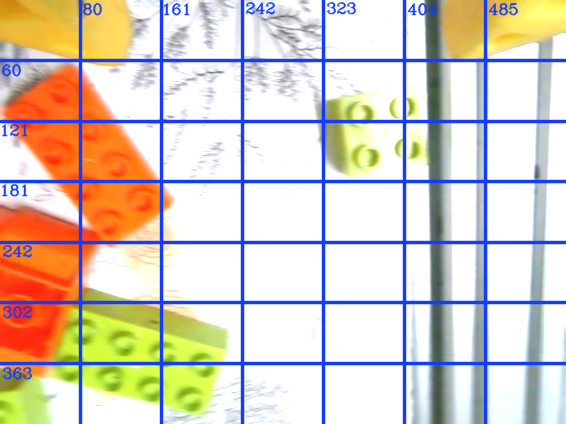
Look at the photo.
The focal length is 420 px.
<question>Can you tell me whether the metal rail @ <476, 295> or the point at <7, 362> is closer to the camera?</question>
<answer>The point at <7, 362></answer>
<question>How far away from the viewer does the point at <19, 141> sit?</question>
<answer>16.3 centimeters</answer>
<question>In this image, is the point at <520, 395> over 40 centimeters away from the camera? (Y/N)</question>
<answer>N</answer>
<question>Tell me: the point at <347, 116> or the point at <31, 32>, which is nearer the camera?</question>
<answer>The point at <31, 32></answer>
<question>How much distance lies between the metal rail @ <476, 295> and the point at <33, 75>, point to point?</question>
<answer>21.4 centimeters</answer>
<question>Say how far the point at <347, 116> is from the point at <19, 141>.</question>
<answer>12.8 centimeters</answer>
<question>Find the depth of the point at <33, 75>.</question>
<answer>15.8 centimeters</answer>
